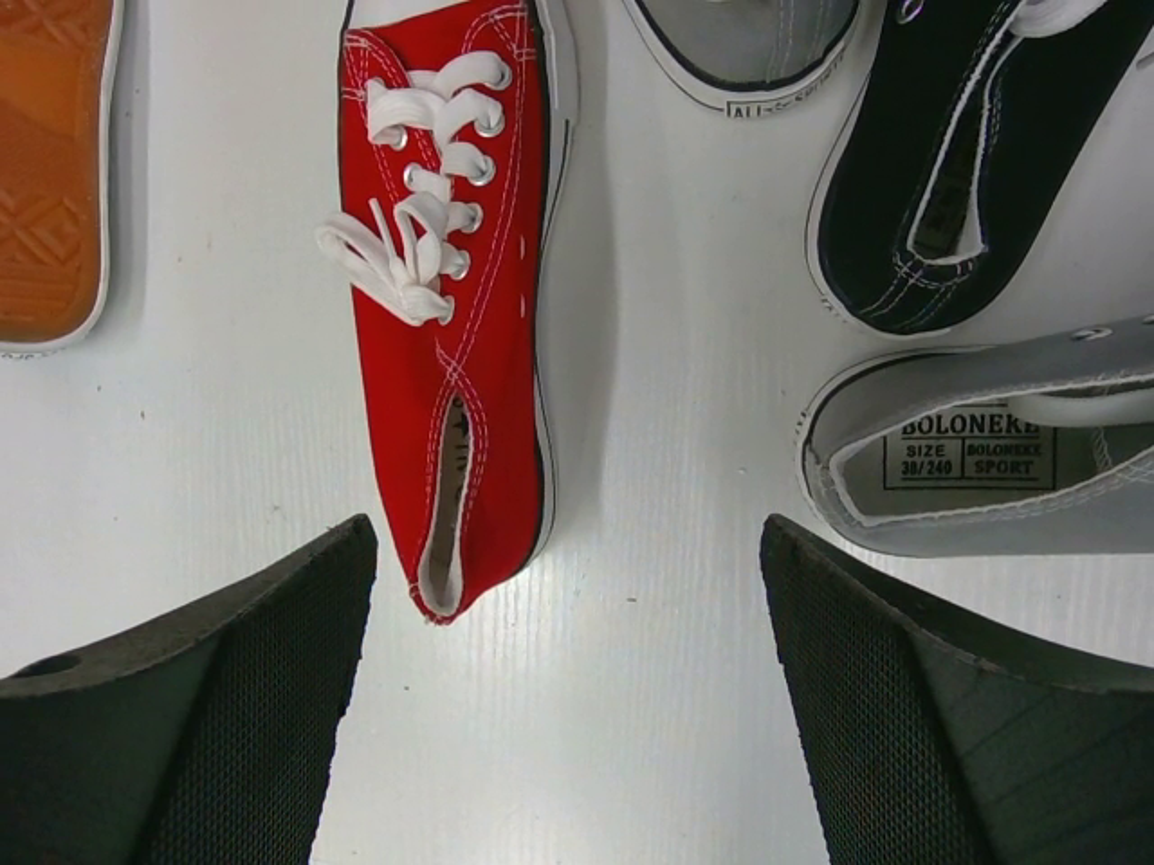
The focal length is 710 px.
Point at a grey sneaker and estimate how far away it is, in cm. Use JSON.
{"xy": [1007, 449], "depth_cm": 21.9}
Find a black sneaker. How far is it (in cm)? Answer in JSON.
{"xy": [983, 100], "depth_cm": 17.9}
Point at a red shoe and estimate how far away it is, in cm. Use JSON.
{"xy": [458, 91], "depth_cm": 22.7}
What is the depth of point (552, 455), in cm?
27.7
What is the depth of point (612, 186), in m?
0.261
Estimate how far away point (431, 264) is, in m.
0.223
